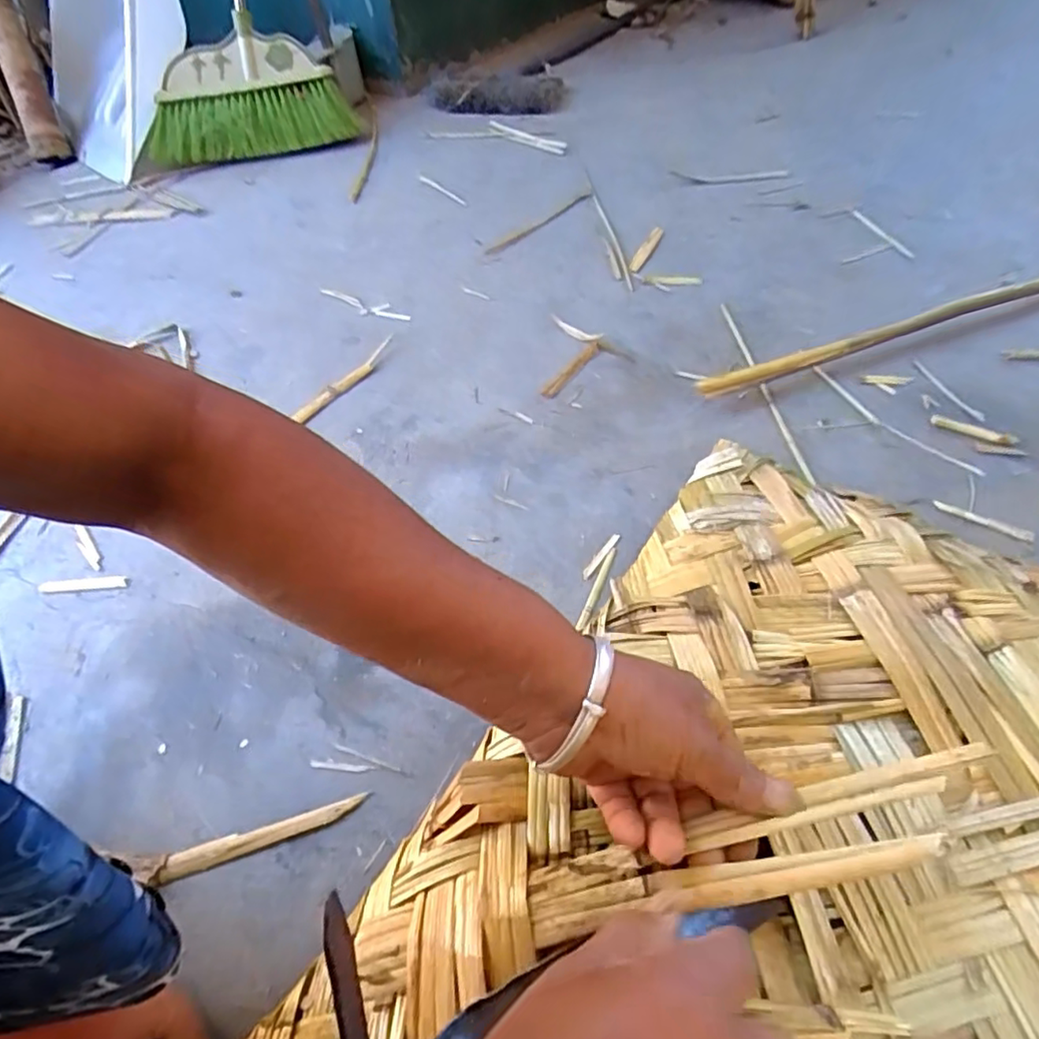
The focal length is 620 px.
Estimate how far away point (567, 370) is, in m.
0.614
